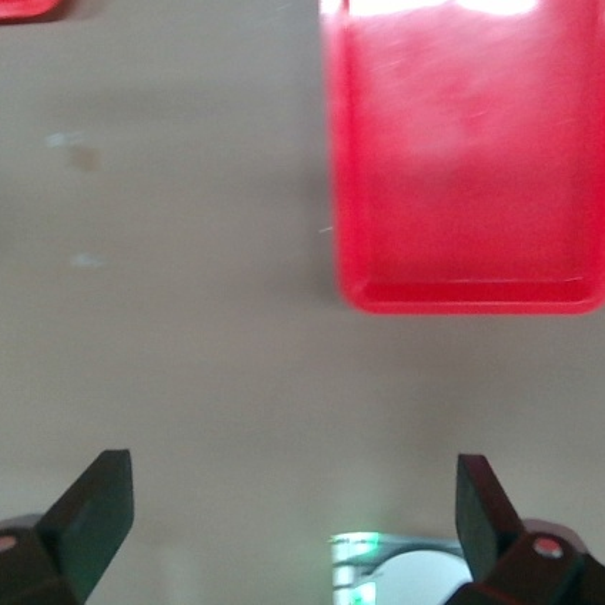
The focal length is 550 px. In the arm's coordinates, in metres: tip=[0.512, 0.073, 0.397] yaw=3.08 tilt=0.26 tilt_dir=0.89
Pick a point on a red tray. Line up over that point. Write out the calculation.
Red tray: pixel (485, 56)
Where the gripper would land: (382, 195)
Error right in the picture ≈ 0.089 m
Error up in the picture ≈ 0.127 m
Picture right, in the arm's axes = (cos(yaw), sin(yaw)) = (cos(3.08), sin(3.08)) = (-0.998, 0.062)
Picture up, in the arm's axes = (-sin(yaw), cos(yaw)) = (-0.062, -0.998)
Move = error right · picture right + error up · picture up = 0.089 · (-0.998, 0.062) + 0.127 · (-0.062, -0.998) = (-0.097, -0.121) m
New position = tip + move = (0.512, 0.073) + (-0.097, -0.121) = (0.415, -0.048) m
Distance to move = √((-0.097)² + (-0.121)²) = 0.155 m
Lined up before the move (within 0.02 m)? 0.155 ≥ 0.02, so no
